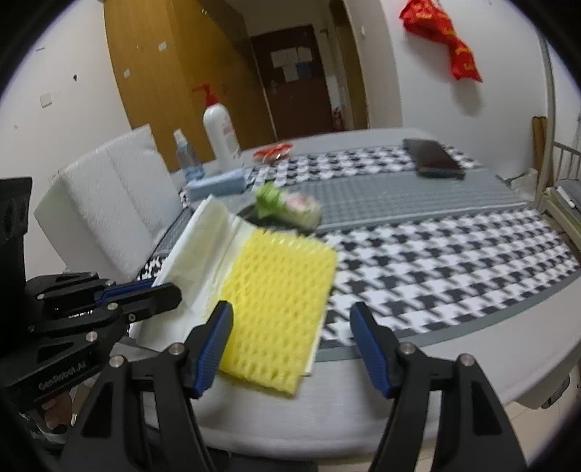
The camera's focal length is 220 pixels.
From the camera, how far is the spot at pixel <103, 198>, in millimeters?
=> 181 millimeters
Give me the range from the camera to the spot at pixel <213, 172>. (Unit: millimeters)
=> 480 millimeters
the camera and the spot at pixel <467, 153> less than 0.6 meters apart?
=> No
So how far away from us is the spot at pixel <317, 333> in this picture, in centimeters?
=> 13.3 centimeters
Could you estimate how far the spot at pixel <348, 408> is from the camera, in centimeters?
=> 9.5 centimeters
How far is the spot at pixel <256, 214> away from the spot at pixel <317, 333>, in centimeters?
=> 14.4 centimeters
